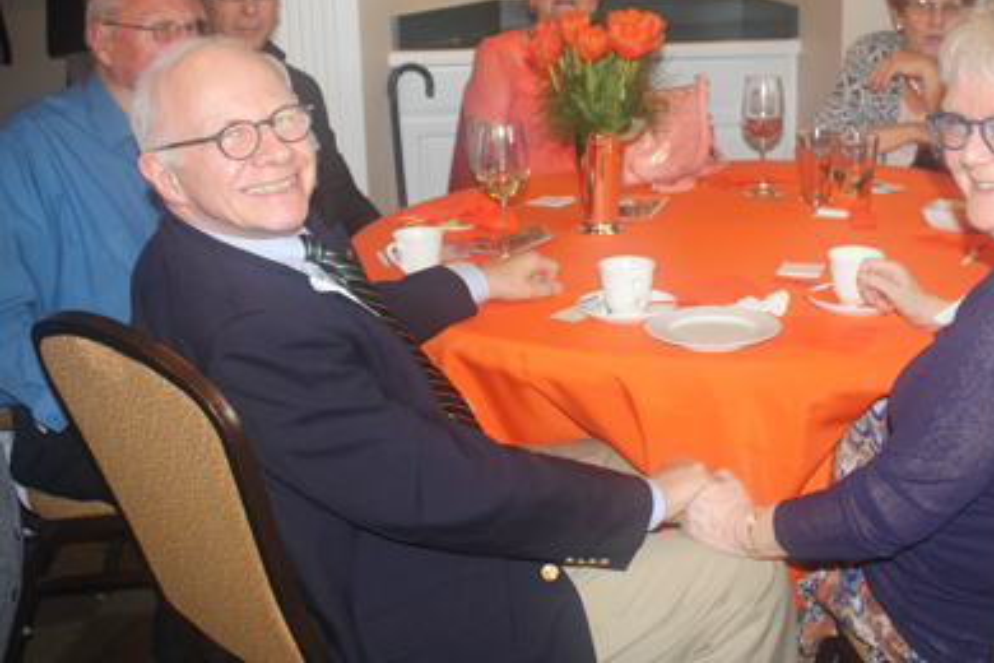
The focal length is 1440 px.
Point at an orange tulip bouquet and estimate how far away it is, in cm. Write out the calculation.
Location: (600, 75)
Edge pixels: (544, 87), (656, 65)
Apparent span = sqrt((656 - 544)**2 + (87 - 65)**2) = 114 px
Actual span ~ 17.8 cm
Distance from the camera = focal length * actual span / apparent span = 1440 * 17.8 / 114 = 224.8 cm
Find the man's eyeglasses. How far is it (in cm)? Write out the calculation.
Location: (251, 133)
Edge pixels: (154, 151), (309, 118)
Apparent span = sqrt((309 - 154)**2 + (151 - 118)**2) = 158 px
Actual span ~ 18.1 cm
Distance from the camera = focal length * actual span / apparent span = 1440 * 18.1 / 158 = 165.0 cm
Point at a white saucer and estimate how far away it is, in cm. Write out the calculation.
Location: (714, 327)
Edge pixels: (646, 330), (781, 327)
Apparent span = sqrt((781 - 646)**2 + (330 - 327)**2) = 135 px
Actual span ~ 17.6 cm
Distance from the camera = focal length * actual span / apparent span = 1440 * 17.6 / 135 = 187.7 cm
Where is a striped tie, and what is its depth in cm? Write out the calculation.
Location: (388, 317)
Edge pixels: (309, 235), (480, 427)
Apparent span = sqrt((480 - 309)**2 + (427 - 235)**2) = 257 px
Actual span ~ 30.2 cm
Distance from the camera = focal length * actual span / apparent span = 1440 * 30.2 / 257 = 169.2 cm
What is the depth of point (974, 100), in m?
1.571
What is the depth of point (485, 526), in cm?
159.4
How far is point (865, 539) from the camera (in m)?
1.564
